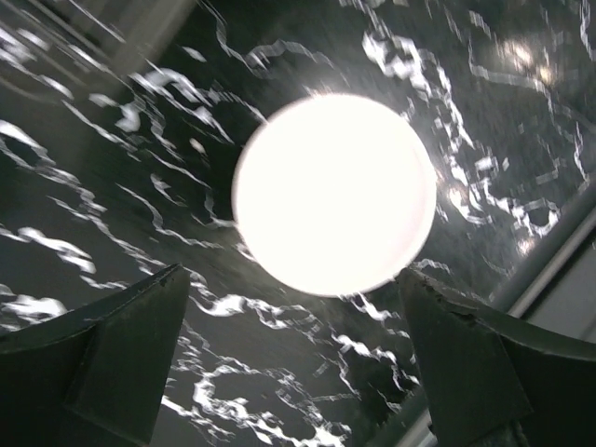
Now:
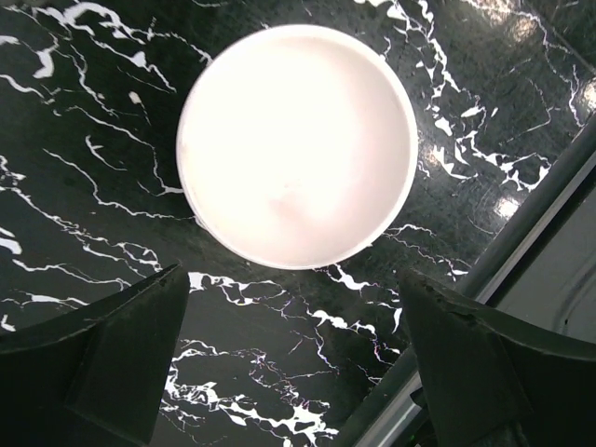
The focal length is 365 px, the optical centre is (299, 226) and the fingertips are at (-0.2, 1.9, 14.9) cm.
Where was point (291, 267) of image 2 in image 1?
[320, 294]
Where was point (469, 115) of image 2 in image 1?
[482, 165]
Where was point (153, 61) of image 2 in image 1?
[216, 120]
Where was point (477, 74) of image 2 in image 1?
[489, 130]
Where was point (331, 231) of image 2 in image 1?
[358, 263]
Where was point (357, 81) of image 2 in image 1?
[384, 138]
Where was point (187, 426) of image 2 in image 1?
[217, 440]
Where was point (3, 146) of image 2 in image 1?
[86, 181]
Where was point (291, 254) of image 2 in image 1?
[322, 282]
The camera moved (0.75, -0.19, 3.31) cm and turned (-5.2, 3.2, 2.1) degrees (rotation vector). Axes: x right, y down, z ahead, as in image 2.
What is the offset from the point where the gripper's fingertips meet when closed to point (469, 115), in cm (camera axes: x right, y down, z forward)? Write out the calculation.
Same point in image 1: (482, 165)
Lens distortion: small
Corrected for the turn = (482, 165) rotated by (5.2, -3.2, -2.1) degrees = (458, 126)
Parallax in x = 458 - 469 = -11 px
Pixels from centre = 458 - 299 = 159 px
Depth = (focal length · move right - pixels from centre · move ahead) / parallax = (365 · 0.75 - 159 · 3.31) / (-11) = (273.75 - 526.29) / (-11) = -252.54 / (-11) = 23.0 cm
Right of the camera ≈ 10.8 cm
Down from the camera ≈ -7.1 cm
Offset = (right, down, depth) - fingertips = (10.8, -7.1, 23.0) - (-0.2, 1.9, 14.9) = (11.0, -9.0, 8.1) cm
Would closing now pinch that exact spot? no
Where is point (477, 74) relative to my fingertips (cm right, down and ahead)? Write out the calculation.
Same point in image 1: (489, 130)
Lens distortion: small
Corrected for the turn = (489, 130) rotated by (5.2, -3.2, -2.1) degrees = (465, 90)
Parallax in y = 90 - 74 = 16 px
Pixels from centre = 90 - 226 = -136 px
Depth = (focal length · move down - pixels from centre · move ahead) / parallax = (365 · (-0.19) - (-136) · 3.31) / 16 = (-69.35 - (-450.16)) / 16 = 380.81 / 16 = 23.8 cm
Right of the camera ≈ 11.8 cm
Down from the camera ≈ -10.1 cm
Offset = (right, down, depth) - fingertips = (11.8, -10.1, 23.8) - (-0.2, 1.9, 14.9) = (12.0, -12.0, 8.9) cm
Would closing now pinch that exact spot? no
